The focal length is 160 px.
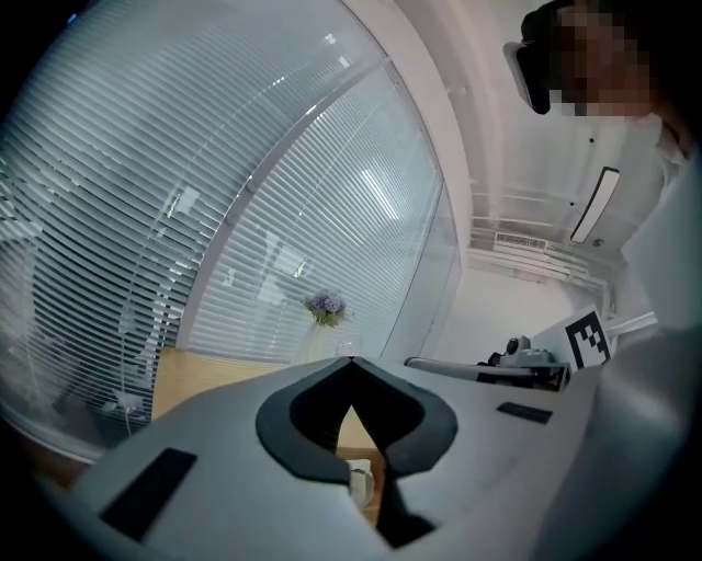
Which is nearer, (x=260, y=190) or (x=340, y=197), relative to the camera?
(x=260, y=190)

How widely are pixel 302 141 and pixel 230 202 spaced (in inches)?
11.43

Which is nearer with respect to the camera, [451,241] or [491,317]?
[451,241]

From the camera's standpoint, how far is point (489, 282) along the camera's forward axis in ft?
8.43

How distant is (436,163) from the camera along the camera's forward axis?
1.09 metres

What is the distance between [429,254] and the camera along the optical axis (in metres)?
1.27

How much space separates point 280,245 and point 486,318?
10.807 feet

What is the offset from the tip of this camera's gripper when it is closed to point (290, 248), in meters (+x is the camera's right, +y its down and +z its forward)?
(-0.196, -0.149, 0.380)

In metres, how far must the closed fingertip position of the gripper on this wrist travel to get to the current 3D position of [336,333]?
0.63

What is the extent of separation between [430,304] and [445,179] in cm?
121.5

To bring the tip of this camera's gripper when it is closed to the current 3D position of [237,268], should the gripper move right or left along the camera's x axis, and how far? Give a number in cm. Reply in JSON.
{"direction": "left", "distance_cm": 31.2}

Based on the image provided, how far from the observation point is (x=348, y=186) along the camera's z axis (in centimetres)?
58.5

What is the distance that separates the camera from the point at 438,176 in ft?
3.82

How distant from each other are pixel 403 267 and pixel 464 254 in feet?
7.65

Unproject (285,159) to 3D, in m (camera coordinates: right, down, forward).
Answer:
(-0.191, -0.351, 0.403)

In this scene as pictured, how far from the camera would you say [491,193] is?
6.334ft

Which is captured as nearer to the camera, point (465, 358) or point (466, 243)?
point (465, 358)

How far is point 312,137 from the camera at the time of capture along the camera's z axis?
43.4 centimetres

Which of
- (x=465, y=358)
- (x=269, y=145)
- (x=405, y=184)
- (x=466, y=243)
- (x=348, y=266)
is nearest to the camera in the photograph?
(x=269, y=145)

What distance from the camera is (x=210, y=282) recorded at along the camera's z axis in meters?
0.35

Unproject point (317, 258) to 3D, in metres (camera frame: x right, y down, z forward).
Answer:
(-0.117, -0.074, 0.567)

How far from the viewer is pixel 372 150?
62.3cm

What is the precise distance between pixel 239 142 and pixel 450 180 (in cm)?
172.8

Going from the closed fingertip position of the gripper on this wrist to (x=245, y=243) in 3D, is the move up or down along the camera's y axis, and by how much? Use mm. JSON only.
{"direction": "up", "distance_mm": 148}

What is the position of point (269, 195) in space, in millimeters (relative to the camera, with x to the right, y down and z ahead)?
(-227, -233, 405)

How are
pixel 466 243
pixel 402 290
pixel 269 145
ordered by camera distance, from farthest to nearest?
1. pixel 466 243
2. pixel 402 290
3. pixel 269 145

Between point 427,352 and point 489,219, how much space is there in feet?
8.22
